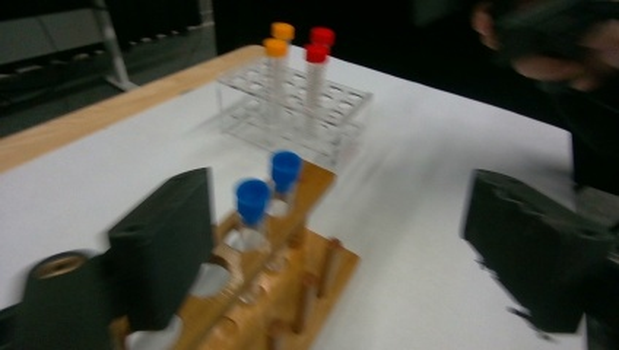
required jaw opening for the blue cap at [286, 162] ... 1.4cm
the blue cap at [286, 162]–the red cap at [321, 34] distance ... 20.7cm
real length of the blue cap at [286, 162] ... 2.2cm
